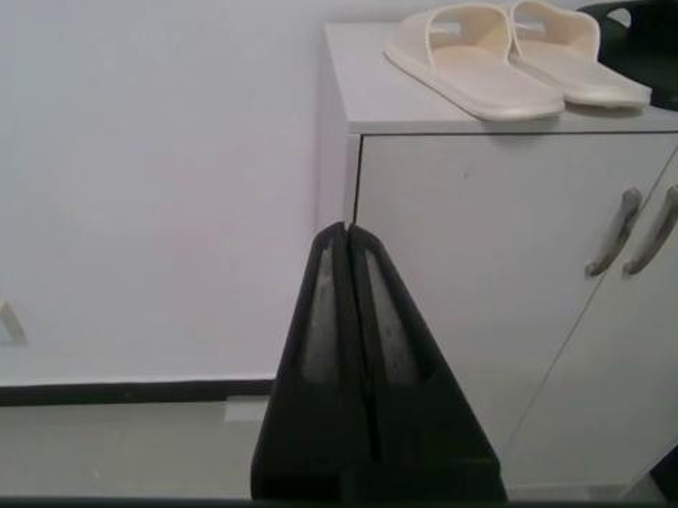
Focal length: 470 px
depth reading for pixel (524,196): 0.336 metres
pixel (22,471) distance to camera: 0.733 metres
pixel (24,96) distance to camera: 0.482 metres
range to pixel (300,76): 0.507 metres
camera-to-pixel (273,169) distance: 0.572 metres
